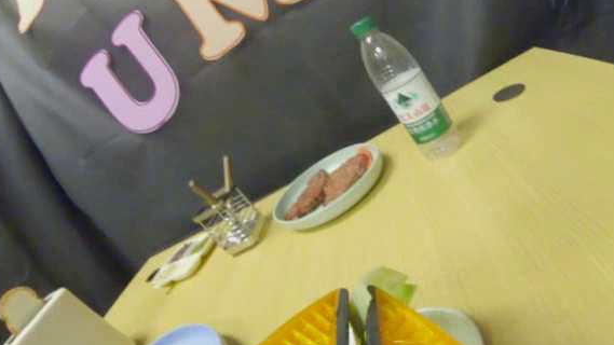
So how far away from us is the point at 467,64 in this picture? No need to be exact. About 69 cm from the camera.
depth from camera for the wrapped packet at 182,262
No need to be exact. 74 cm.
12 cm: is the pale tray at 459,328 farther than that from the camera? yes
Does the point at 520,143 sit beyond the 64 cm mark from the camera? no
How far does the point at 174,180 lie from the point of view of this shot? No need to be exact. About 100 cm.
Range to the point at 524,83? No need to be exact. Looks like 51 cm.
Looking at this photo, is the point at 147,265 or the point at 262,76 farther from where the picture was taken? the point at 147,265
